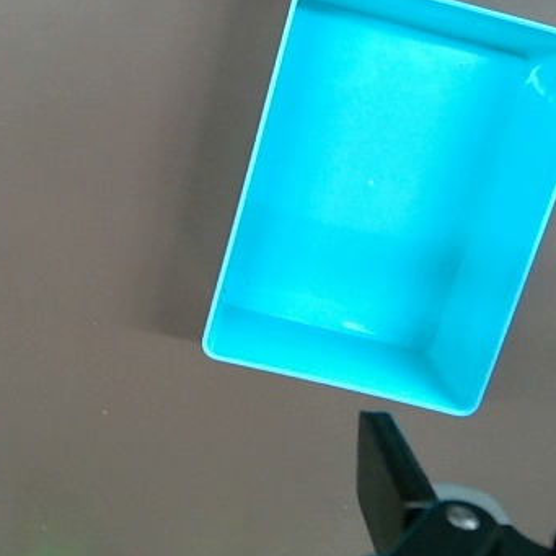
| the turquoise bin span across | 25.0cm |
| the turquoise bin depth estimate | 57.8cm |
